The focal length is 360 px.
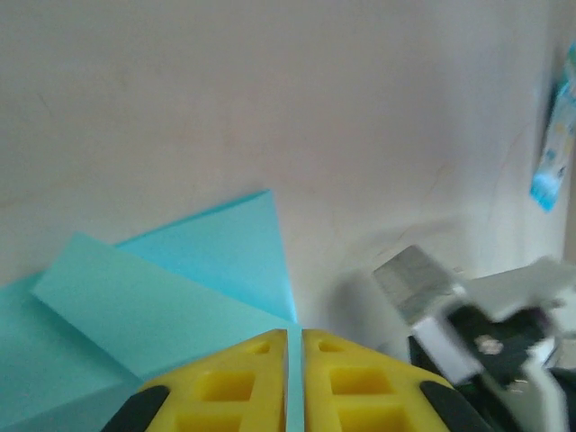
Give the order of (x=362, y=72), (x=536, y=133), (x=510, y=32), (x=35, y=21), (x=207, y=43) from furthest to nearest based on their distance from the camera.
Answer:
(x=536, y=133) → (x=510, y=32) → (x=362, y=72) → (x=207, y=43) → (x=35, y=21)

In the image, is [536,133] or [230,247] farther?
[536,133]

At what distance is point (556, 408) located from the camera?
0.423 ft

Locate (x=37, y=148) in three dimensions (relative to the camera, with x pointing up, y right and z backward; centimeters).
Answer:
(1.7, -6.2, -8.6)

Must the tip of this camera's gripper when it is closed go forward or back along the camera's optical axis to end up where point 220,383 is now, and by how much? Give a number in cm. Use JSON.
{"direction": "back", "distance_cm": 2.1}

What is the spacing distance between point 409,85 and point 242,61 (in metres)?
0.11

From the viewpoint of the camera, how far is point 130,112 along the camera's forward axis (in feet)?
0.33

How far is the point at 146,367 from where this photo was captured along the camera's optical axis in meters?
0.11

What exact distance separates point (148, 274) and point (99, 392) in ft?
0.12

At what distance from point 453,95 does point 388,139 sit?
0.08 metres

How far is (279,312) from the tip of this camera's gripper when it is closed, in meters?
0.05

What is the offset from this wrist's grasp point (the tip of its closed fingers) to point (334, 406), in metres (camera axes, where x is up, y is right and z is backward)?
(0.004, 0.006, 0.036)

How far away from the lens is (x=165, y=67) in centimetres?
10.5

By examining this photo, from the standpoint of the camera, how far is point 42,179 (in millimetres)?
88

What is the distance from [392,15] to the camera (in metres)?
0.18

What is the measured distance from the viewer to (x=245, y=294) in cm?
13.4

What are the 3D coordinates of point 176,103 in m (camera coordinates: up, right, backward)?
(0.035, -0.035, -0.109)

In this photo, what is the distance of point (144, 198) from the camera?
0.345 feet

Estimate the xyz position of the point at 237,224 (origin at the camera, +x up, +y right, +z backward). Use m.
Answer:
(-0.003, -0.019, -0.128)

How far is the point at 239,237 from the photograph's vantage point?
0.13 m

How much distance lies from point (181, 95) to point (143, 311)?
6.8 centimetres

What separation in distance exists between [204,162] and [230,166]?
0.033 feet

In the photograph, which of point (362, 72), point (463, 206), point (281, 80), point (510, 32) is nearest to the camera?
point (281, 80)

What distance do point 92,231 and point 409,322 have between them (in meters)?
0.10

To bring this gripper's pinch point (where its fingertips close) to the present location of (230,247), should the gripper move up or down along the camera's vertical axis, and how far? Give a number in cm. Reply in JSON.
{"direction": "up", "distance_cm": 2.3}

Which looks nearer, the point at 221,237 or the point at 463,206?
the point at 221,237
